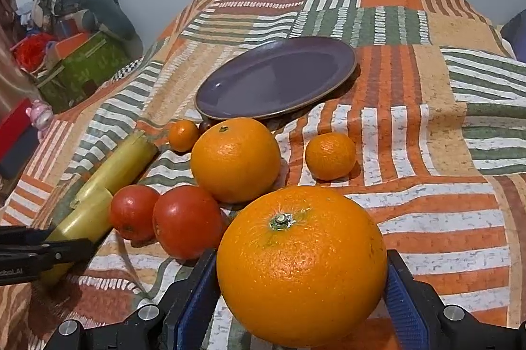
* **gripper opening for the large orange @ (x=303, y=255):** 6.0 cm
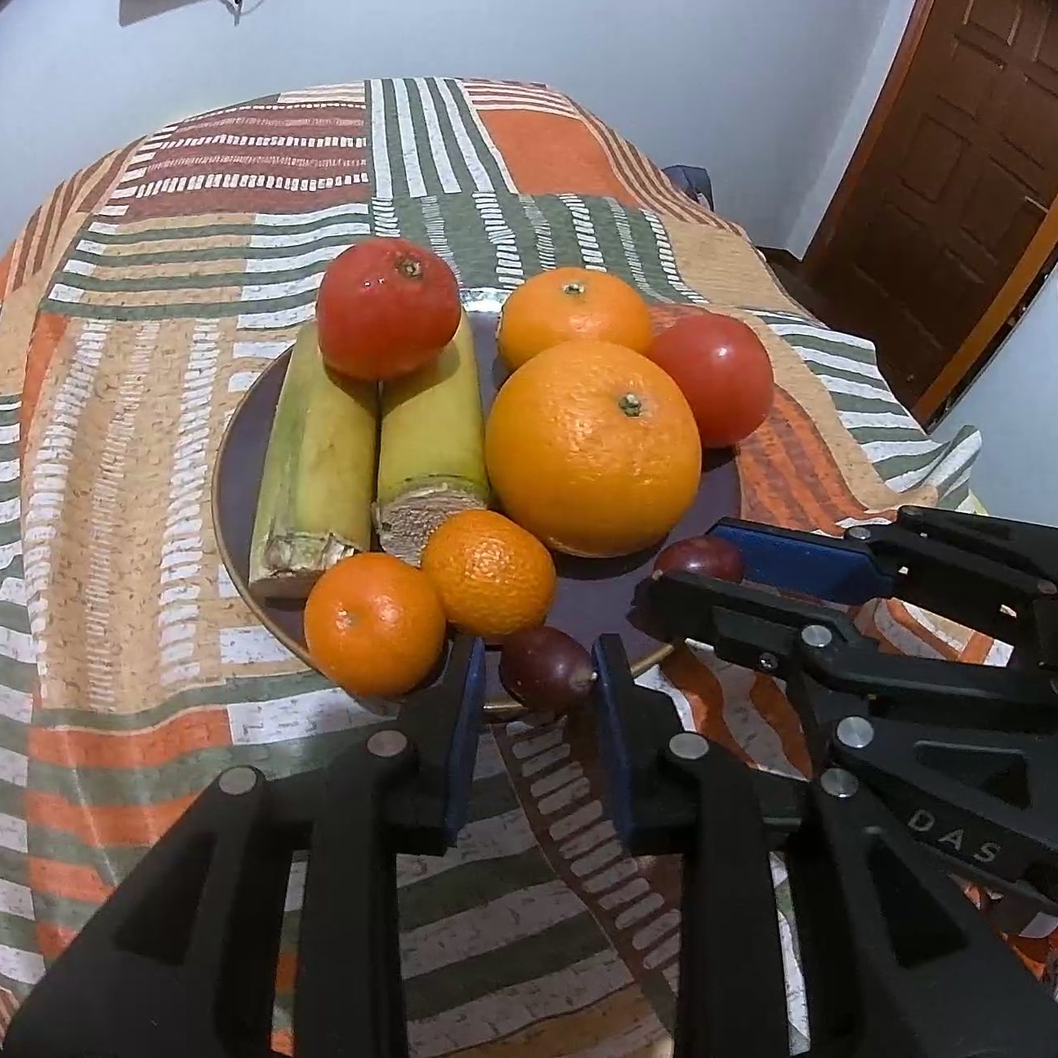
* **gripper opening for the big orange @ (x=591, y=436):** 6.2 cm
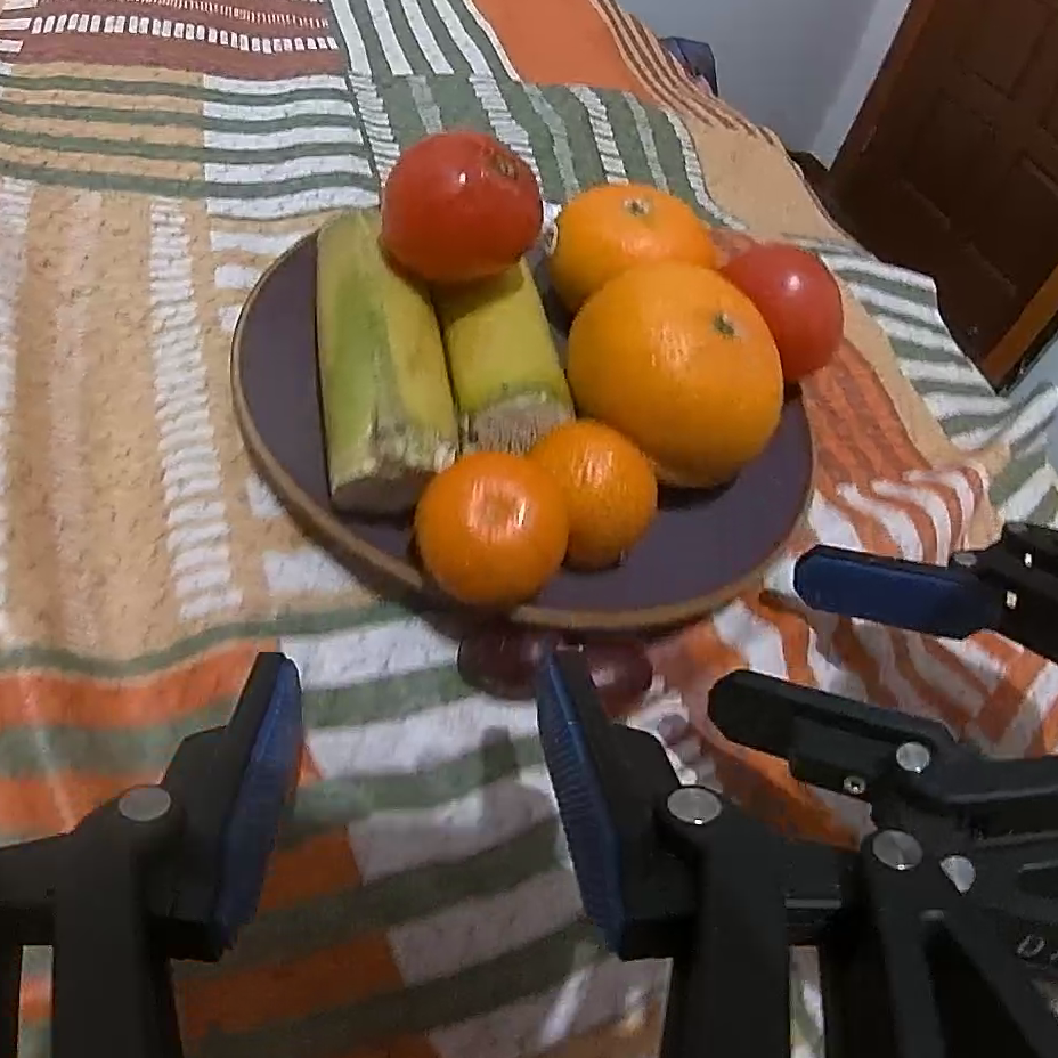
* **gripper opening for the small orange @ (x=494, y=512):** 3.4 cm
